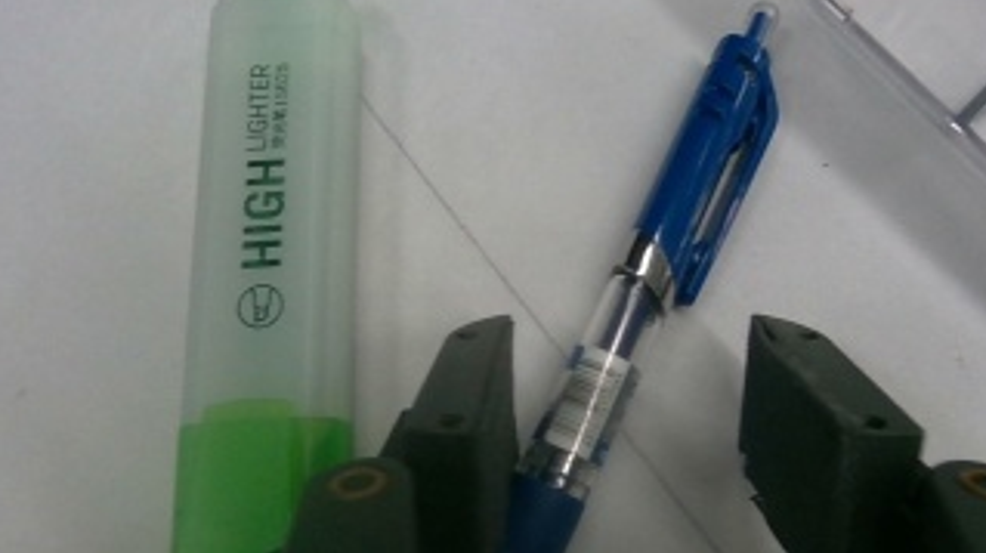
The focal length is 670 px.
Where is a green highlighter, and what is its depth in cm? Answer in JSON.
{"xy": [264, 273], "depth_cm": 10.3}
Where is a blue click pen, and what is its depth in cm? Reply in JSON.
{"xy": [690, 180], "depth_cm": 11.3}
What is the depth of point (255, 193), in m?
0.106
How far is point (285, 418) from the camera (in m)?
0.096
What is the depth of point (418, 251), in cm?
11.9
